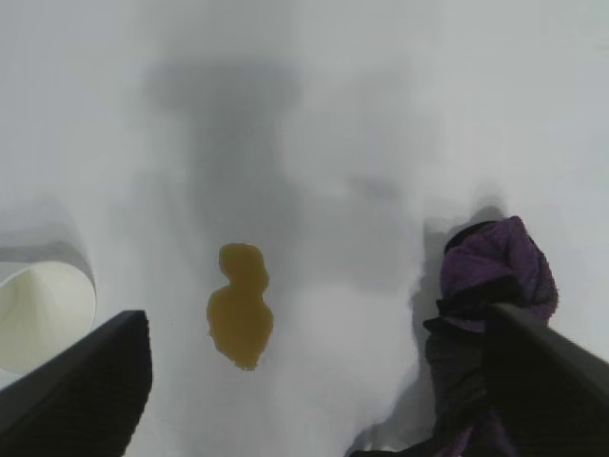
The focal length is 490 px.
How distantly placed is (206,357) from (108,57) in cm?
20.7

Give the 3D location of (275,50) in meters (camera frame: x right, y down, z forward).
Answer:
(-0.019, -0.099, 0.290)

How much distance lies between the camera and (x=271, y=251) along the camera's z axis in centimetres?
28.5

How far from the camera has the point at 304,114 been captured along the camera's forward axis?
0.282 metres

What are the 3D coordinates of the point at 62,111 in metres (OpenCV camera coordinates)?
(-0.169, -0.073, 0.340)

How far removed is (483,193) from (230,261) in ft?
0.483

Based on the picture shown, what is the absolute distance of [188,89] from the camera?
1.013ft

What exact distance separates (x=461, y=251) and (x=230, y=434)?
0.172 meters

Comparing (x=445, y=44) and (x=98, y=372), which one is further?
(x=445, y=44)

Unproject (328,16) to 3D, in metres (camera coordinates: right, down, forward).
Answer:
(0.012, -0.115, 0.280)

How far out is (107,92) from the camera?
1.079 ft

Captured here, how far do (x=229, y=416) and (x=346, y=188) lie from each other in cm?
14.9

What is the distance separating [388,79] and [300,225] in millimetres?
94

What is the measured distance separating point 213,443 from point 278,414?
0.046 metres

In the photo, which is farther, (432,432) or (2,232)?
(2,232)

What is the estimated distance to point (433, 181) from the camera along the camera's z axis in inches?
10.10

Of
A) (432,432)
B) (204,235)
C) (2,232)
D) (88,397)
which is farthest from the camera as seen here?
(2,232)

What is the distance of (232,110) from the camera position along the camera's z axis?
0.298m

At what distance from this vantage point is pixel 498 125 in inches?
9.75

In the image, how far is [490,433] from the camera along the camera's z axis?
21.2 centimetres

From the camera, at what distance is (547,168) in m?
0.240

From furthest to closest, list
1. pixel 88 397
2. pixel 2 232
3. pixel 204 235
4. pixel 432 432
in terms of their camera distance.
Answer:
pixel 2 232
pixel 204 235
pixel 432 432
pixel 88 397

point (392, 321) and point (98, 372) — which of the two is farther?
point (392, 321)
